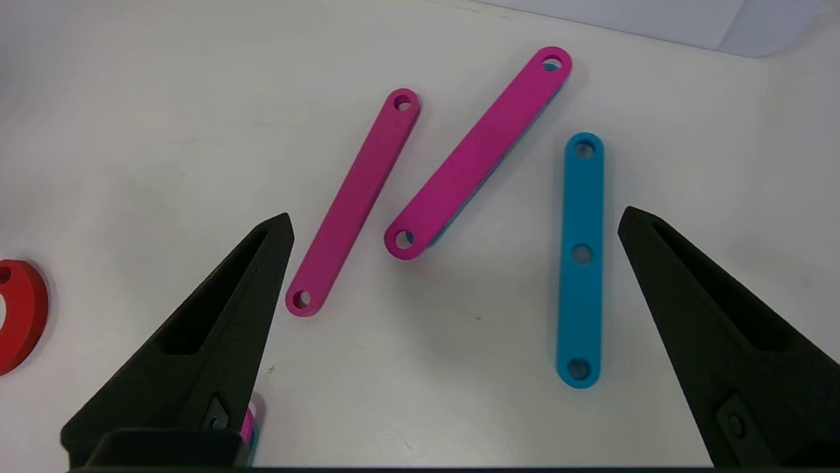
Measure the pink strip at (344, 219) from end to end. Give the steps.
True size ≈ 12.7 cm
Edge pixels: (296, 314), (410, 90)
Size in the image = √((410 - 296)² + (314 - 90)²) = 251 px
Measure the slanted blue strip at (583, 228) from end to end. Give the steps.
True size ≈ 11.6 cm
Edge pixels: (577, 387), (588, 133)
Size in the image = √((588 - 577)² + (387 - 133)²) = 254 px
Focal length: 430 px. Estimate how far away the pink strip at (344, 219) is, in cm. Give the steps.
Distance from the camera = focal length × true size / size in the image = 430 × 12.7 / 251 = 21.8 cm
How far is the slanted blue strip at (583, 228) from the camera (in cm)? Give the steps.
Distance from the camera = focal length × true size / size in the image = 430 × 11.6 / 254 = 19.6 cm
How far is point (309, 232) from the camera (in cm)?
22.2
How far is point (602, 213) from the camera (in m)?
0.195
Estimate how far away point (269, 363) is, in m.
0.211
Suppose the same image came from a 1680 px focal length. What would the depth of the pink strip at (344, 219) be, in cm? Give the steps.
Distance from the camera = focal length × true size / size in the image = 1680 × 12.7 / 251 = 85.0 cm
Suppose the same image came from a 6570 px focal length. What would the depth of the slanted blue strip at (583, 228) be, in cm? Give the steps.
Distance from the camera = focal length × true size / size in the image = 6570 × 11.6 / 254 = 300.0 cm
